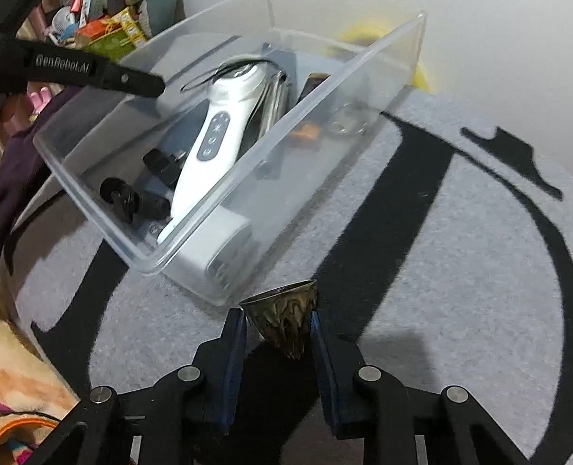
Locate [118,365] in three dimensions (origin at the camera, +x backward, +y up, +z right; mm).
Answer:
(-125, -70, -89)

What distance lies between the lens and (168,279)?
0.150m

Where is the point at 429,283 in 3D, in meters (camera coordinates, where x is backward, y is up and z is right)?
(-0.140, -0.026, 0.076)

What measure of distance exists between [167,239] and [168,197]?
0.359 ft

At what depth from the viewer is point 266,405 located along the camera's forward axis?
0.114m

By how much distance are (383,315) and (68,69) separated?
0.204 meters

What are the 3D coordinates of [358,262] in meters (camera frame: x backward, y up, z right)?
(-0.150, -0.016, 0.038)

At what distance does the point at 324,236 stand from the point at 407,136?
104mm

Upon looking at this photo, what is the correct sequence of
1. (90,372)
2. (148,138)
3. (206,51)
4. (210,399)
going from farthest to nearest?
(206,51) > (148,138) > (90,372) > (210,399)

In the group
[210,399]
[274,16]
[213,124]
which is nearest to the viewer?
[210,399]

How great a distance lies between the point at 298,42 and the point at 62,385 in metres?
0.352

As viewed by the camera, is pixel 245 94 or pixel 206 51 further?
pixel 206 51

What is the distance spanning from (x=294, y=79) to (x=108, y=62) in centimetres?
15.9

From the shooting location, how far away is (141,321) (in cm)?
13.7

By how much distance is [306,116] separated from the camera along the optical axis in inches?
4.41

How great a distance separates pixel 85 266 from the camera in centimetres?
16.0

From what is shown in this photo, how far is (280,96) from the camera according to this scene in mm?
197

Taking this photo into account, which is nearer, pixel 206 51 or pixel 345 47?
pixel 345 47

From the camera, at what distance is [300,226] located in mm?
163

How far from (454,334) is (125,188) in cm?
21.4

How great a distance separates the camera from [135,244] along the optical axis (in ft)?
0.274

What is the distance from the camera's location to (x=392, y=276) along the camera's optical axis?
144 millimetres

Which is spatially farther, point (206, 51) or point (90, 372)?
point (206, 51)
